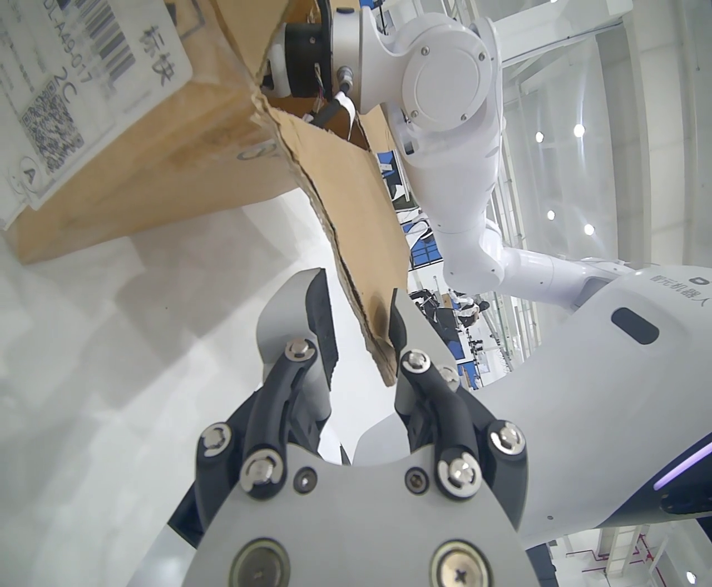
Q: Give me the range from the camera to the labelled box wall at x=100, y=83. Give it in centimeters. Leave out the unit.
A: 7.4
Q: From this vantage point, how far off is the spot at x=297, y=347 in centimeters? Leave out the unit.
A: 8.6
Q: Which of the two, the spot at x=193, y=349 or the spot at x=609, y=452, is further from the camera?
A: spot at x=609, y=452
Q: Is the spot at x=281, y=453 less than 3 cm out from the lens?
A: no
Q: Distance between the spot at x=281, y=453 and the labelled box wall at x=100, y=83 please
Give it in centimeters. Leave out the unit.
A: 12.0
Q: How far are the spot at x=193, y=349 and the spot at x=463, y=96 from each other in centimeters? Leave out the unit.
A: 30.2
Q: Which object has the greater depth, the spot at x=466, y=179 or the spot at x=118, y=49?
A: spot at x=466, y=179
Q: How far away does the spot at x=463, y=96 sit from the point where this was shot in centimeters? Leave out the unit.
A: 21.1
